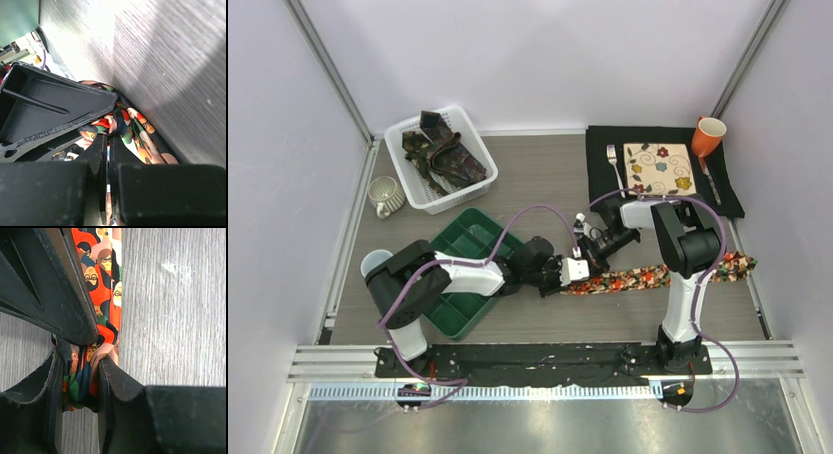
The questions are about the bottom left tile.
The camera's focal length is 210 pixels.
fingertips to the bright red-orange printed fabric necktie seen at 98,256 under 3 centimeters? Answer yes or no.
no
